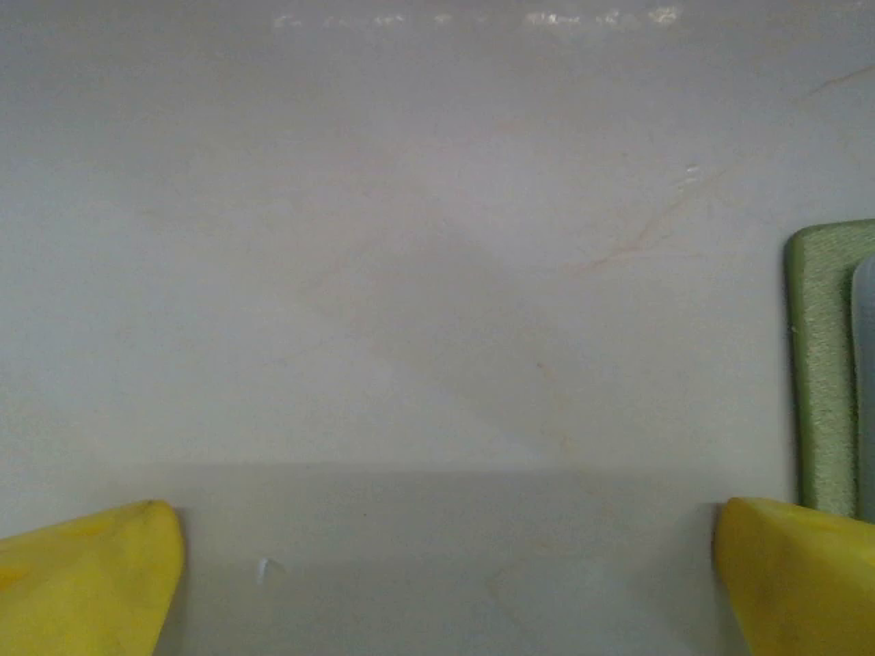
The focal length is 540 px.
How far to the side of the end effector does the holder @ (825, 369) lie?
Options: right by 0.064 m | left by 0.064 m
right by 0.064 m
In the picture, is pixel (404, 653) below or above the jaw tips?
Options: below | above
below
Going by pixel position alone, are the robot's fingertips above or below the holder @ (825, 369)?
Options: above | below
below
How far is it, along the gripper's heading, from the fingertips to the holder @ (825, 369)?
0.009 m
